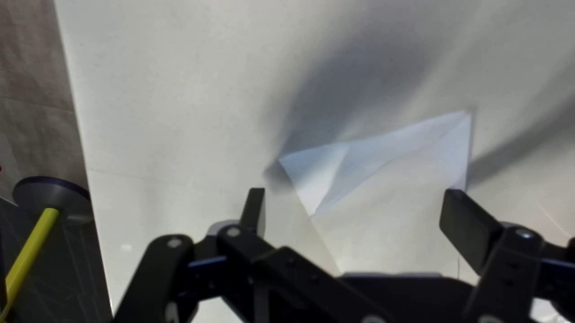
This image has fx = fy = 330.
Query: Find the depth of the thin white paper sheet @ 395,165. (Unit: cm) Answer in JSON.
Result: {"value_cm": 16.2}
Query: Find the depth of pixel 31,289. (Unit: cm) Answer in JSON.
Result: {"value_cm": 254.0}
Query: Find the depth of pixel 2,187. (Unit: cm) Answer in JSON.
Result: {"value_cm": 157.5}
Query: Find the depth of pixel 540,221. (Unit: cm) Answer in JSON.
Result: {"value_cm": 20.0}
